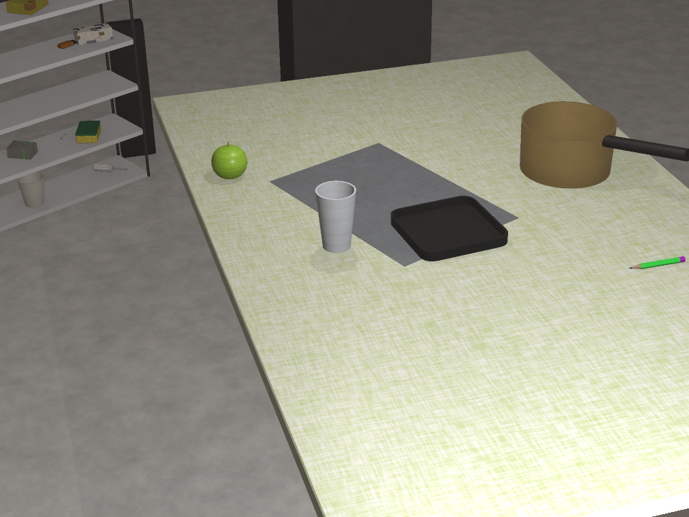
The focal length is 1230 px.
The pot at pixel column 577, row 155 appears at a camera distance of 2.16 m.
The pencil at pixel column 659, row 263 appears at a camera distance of 1.96 m.
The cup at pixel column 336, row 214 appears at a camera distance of 1.97 m.
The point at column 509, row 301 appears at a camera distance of 1.89 m.
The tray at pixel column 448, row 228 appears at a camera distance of 2.07 m.
